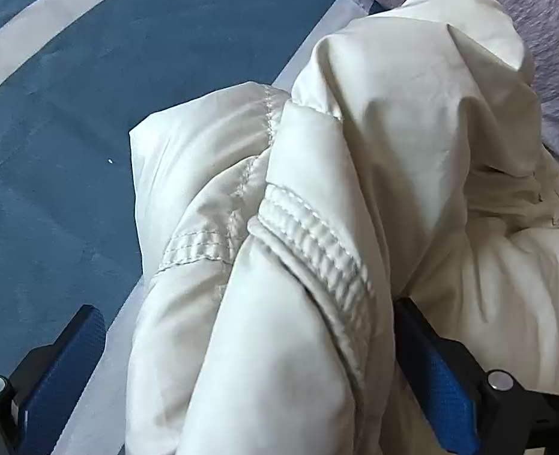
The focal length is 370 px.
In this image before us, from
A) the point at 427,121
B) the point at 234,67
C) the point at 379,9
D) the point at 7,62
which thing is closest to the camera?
the point at 427,121

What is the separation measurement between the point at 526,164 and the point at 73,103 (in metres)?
0.187

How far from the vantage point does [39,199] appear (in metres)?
0.115

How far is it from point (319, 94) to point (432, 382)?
0.257ft

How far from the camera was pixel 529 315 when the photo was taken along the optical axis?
0.111m

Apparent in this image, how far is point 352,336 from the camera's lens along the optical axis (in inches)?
2.71

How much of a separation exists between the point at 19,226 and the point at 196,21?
131mm

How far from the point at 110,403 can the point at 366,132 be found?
0.121 metres

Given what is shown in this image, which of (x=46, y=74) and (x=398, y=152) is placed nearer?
(x=398, y=152)

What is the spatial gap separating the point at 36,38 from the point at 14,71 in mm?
21

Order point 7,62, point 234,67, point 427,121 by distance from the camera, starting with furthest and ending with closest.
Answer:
1. point 234,67
2. point 7,62
3. point 427,121

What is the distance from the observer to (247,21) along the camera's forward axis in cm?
18.1

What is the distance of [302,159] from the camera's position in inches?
3.18

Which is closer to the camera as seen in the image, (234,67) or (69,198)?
(69,198)

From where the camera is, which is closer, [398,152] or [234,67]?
[398,152]

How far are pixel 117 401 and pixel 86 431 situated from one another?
0.017 meters

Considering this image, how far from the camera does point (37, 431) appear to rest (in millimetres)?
60

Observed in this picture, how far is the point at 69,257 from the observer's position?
0.383 feet

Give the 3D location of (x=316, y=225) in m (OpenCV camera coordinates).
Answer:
(0.007, 0.000, 0.074)

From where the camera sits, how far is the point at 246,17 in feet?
0.596

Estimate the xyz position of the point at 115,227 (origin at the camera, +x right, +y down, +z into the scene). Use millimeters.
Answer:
(-60, 0, 127)

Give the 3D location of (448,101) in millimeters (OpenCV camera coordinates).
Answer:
(48, -34, 92)

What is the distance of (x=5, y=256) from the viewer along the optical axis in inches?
4.14
